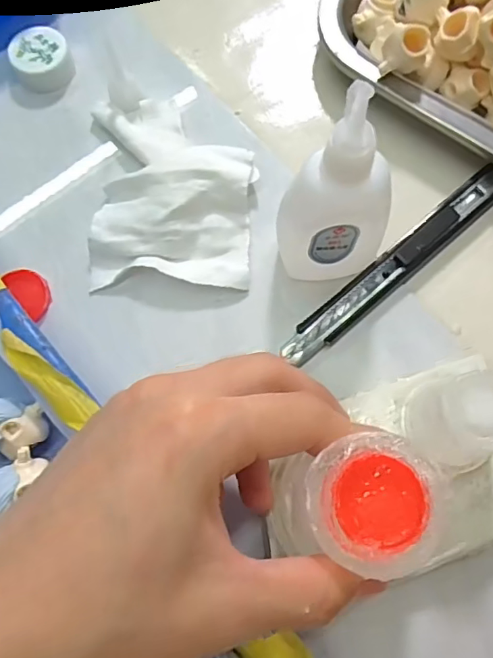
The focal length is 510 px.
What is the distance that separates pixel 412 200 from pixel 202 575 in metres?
0.20

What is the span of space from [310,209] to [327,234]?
0.76 inches

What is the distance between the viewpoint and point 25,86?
0.26m

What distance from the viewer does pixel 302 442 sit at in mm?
143

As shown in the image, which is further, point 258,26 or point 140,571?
point 258,26

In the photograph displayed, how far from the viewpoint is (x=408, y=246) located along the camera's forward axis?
226mm

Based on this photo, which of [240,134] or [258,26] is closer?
[240,134]

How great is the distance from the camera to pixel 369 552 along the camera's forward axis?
132 millimetres

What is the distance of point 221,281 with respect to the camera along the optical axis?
0.23 meters

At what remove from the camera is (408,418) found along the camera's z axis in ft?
0.67

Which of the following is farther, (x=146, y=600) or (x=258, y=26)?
(x=258, y=26)

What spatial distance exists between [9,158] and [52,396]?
13.9 cm

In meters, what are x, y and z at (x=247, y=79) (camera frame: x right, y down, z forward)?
(0.001, -0.130, 0.266)

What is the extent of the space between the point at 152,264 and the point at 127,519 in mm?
131

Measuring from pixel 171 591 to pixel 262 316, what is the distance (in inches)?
5.17

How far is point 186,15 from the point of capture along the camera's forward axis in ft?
0.93

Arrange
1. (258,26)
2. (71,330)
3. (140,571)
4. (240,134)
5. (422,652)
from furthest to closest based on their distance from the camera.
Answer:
(258,26) > (240,134) > (71,330) > (422,652) > (140,571)

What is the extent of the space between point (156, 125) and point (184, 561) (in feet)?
0.67

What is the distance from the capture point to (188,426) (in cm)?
12.5

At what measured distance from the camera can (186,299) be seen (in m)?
0.23

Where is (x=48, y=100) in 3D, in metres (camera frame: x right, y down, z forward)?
(-0.101, -0.117, 0.263)

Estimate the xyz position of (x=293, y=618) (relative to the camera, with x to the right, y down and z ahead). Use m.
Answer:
(0.012, 0.076, 0.130)

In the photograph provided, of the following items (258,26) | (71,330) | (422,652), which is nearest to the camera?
(422,652)
